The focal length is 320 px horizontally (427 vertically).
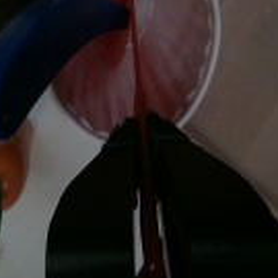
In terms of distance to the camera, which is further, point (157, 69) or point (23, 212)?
point (23, 212)

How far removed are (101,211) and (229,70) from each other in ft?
0.829

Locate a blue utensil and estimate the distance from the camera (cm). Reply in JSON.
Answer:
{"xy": [44, 54], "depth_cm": 13.9}

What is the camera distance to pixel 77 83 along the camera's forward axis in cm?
19.5

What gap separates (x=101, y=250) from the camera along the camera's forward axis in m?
0.074

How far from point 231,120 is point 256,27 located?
71mm

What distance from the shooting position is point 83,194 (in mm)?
86

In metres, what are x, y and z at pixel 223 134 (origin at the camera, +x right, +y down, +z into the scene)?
(0.084, -0.003, 0.328)

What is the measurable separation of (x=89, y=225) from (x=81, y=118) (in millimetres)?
116

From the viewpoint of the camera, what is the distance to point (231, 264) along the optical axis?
0.248ft

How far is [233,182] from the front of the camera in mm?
88

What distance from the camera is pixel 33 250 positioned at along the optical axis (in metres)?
0.335

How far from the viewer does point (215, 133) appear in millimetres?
326

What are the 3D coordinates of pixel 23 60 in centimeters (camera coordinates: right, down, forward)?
(-4.7, -2.4, 12.9)

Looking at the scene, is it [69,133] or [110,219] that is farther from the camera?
[69,133]

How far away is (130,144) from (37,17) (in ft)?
0.214

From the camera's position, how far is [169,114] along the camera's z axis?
201 millimetres

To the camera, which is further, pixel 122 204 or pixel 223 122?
pixel 223 122

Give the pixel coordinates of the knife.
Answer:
[140, 99]
